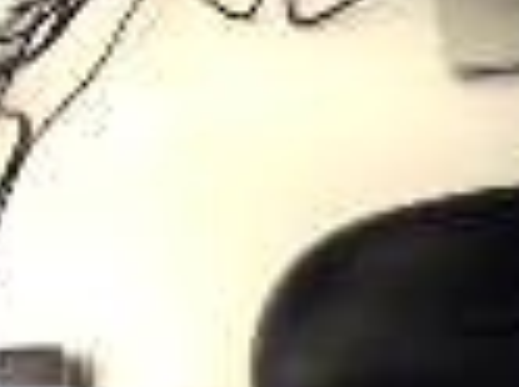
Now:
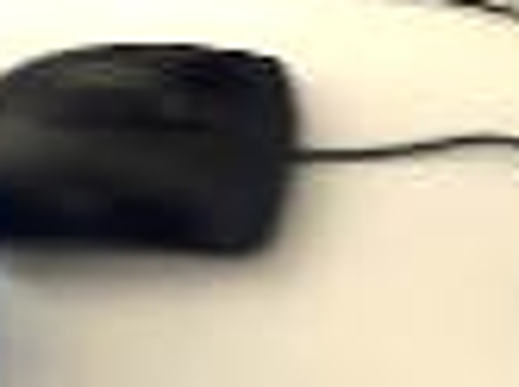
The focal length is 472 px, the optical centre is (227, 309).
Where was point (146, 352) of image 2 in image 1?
out of view
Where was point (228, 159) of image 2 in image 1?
out of view
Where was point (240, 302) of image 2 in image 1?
out of view
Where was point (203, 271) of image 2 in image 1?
out of view
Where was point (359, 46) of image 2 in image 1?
out of view
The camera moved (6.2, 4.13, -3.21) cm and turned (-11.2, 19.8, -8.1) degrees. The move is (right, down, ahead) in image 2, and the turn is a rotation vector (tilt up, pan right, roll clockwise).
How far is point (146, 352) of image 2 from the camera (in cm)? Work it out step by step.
Same point in image 1: out of view, so can't triangulate
Depth ≈ 12.3 cm
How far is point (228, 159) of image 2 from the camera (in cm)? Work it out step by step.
Same point in image 1: out of view, so can't triangulate
Depth ≈ 11.2 cm
